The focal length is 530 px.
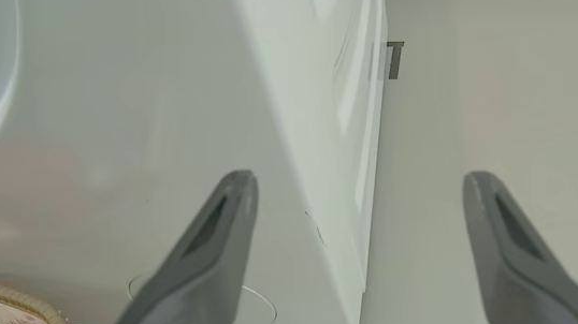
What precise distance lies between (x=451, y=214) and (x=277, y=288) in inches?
8.83

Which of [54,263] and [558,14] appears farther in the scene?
[558,14]

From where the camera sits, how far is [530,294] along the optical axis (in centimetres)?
7.8

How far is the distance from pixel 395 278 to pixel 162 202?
0.25 m

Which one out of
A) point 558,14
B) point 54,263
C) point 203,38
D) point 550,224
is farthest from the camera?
point 558,14

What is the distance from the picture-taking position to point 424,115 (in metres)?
0.62

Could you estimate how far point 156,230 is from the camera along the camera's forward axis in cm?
33.3

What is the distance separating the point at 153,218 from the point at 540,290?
0.904 ft

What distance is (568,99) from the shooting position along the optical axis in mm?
585

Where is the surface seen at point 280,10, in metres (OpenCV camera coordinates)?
(-0.004, -0.072, 0.251)

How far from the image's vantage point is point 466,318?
43.1 cm

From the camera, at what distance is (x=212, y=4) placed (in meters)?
0.21

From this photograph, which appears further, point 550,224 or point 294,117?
point 550,224

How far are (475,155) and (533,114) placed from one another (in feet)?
0.31

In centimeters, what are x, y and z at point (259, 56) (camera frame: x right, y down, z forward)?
(-1.3, -4.5, 22.7)

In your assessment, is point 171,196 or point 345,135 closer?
point 171,196

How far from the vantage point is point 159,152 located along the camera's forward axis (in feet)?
0.92

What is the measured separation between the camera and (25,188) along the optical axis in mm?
317

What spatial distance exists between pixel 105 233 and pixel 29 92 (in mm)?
115

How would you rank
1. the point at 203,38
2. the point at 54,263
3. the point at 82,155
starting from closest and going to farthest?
1. the point at 203,38
2. the point at 82,155
3. the point at 54,263

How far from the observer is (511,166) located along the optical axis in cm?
53.3

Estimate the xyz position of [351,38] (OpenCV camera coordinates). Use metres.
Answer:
(0.053, -0.107, 0.447)

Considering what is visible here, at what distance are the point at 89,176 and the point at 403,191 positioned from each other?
335 millimetres
